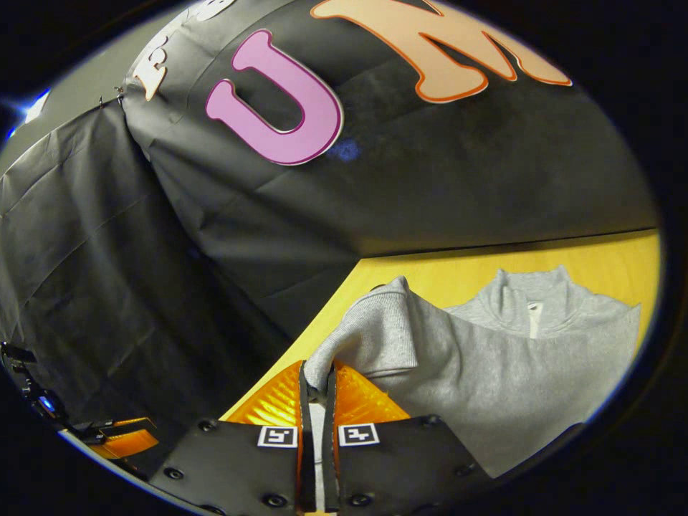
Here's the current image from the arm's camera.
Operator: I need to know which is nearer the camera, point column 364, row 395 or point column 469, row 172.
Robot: The closer one is point column 364, row 395.
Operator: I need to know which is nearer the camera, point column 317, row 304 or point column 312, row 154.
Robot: The closer one is point column 312, row 154.
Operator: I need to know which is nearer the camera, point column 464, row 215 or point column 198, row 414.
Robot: The closer one is point column 464, row 215.
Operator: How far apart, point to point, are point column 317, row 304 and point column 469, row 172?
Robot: 55.4 centimeters
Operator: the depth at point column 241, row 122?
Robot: I'd say 37.5 centimeters.
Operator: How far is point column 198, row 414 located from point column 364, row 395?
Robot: 94.2 centimeters or so.
